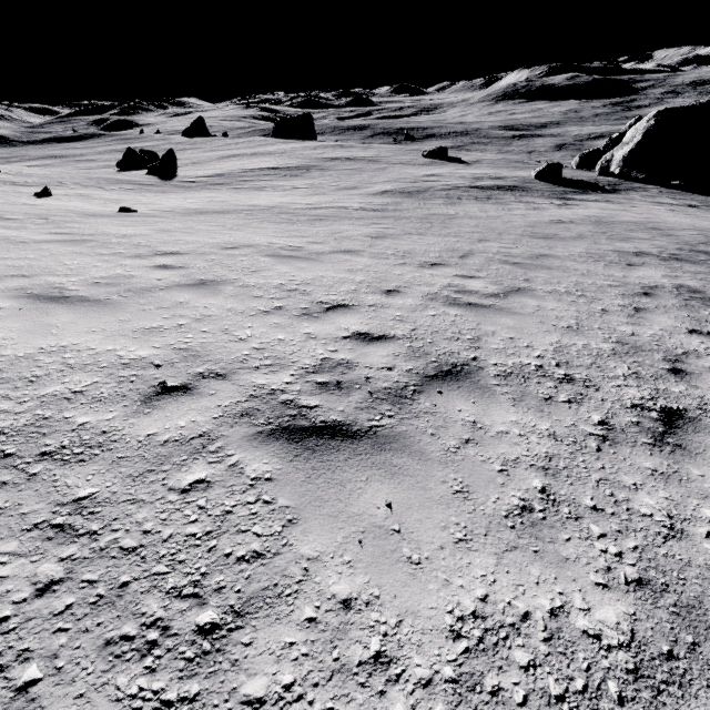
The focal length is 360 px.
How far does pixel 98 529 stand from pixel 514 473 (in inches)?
107

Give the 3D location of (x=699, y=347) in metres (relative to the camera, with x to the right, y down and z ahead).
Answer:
(5.24, -0.11, 5.40)

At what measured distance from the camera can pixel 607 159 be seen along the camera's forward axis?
32.3 meters

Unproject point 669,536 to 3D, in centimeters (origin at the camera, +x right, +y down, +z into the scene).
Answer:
(211, 122, 238)

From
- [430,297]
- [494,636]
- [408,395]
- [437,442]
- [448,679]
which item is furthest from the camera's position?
[430,297]

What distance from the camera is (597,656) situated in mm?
1702

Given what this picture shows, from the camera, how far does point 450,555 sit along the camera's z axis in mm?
2057

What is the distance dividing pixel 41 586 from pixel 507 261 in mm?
10134

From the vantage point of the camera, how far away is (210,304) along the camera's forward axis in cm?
498

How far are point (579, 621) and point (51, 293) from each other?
6266 mm

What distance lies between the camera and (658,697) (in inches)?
62.7

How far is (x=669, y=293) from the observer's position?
7.87m

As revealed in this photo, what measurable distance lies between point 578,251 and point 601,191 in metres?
20.1

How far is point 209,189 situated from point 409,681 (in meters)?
27.8

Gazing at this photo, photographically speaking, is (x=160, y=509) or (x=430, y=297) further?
(x=430, y=297)

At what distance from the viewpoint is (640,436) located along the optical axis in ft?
10.8

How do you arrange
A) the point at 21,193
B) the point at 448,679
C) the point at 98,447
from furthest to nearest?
the point at 21,193 → the point at 98,447 → the point at 448,679

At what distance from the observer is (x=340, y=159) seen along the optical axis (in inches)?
1577

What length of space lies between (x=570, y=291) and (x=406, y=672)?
789 cm

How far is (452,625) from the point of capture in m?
1.74

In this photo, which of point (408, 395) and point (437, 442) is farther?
point (408, 395)

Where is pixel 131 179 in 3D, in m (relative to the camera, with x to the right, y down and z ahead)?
(-17.35, -13.64, 27.55)

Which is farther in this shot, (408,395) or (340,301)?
(340,301)
